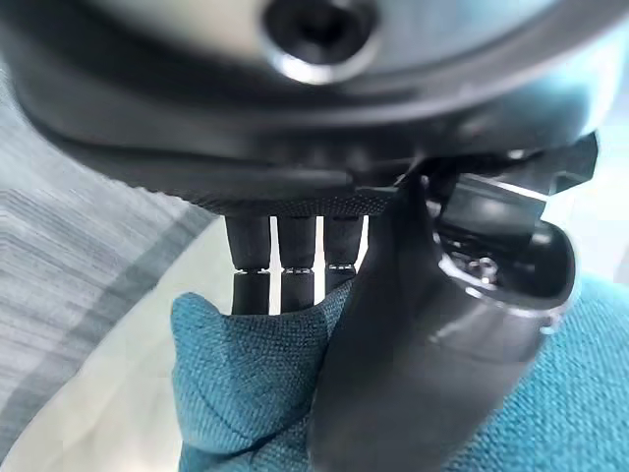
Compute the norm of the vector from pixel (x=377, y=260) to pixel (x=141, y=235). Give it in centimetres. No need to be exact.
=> 63 cm.
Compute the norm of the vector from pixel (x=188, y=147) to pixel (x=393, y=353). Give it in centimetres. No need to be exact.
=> 6 cm.
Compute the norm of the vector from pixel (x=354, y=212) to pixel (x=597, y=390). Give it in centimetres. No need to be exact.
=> 8 cm.
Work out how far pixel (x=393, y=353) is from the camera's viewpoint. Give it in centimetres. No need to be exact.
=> 7 cm.
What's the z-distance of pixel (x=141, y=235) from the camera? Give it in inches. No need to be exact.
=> 23 in.
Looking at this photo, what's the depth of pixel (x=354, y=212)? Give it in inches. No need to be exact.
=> 4 in.
